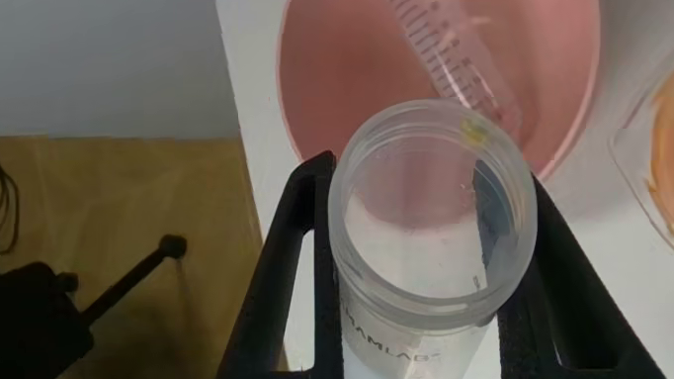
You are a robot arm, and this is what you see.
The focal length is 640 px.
Which has more distance from the camera: the surface at x=582, y=121 or the pink bowl at x=325, y=42? -> pink bowl at x=325, y=42
How far apart are the pink bowl at x=325, y=42 and the surface at x=126, y=361 in real space, point to point, in cm? -> 169.5
Find the depth of the surface at x=132, y=18. [cm] -> 49.1
Please report the distance between the lens and the surface at x=126, y=361. [cm] -> 180.7
